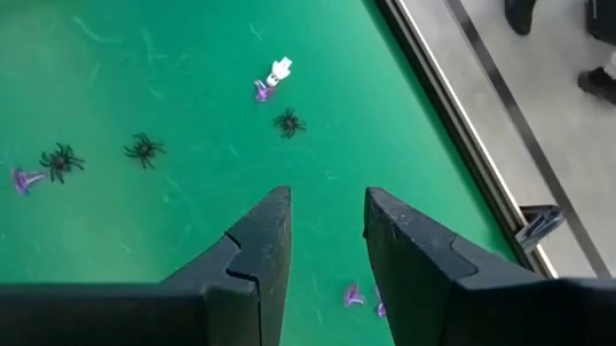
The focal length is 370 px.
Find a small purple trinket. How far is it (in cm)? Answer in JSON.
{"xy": [353, 296], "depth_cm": 36.8}
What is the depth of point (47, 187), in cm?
31.3
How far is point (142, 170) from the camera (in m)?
0.34
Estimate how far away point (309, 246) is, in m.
0.37
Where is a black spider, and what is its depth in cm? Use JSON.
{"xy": [60, 159], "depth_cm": 32.0}
